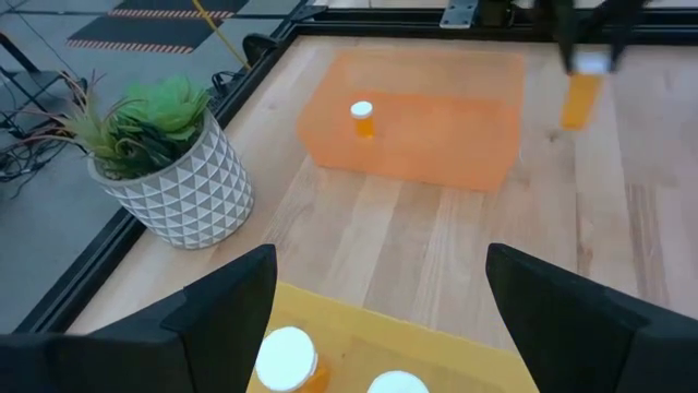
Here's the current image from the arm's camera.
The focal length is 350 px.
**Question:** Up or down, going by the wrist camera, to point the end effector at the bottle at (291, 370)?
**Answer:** down

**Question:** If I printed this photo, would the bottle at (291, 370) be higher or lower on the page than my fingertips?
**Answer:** lower

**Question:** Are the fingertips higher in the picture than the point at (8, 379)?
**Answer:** yes

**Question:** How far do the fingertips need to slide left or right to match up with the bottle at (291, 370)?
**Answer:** 2.1 in to the left

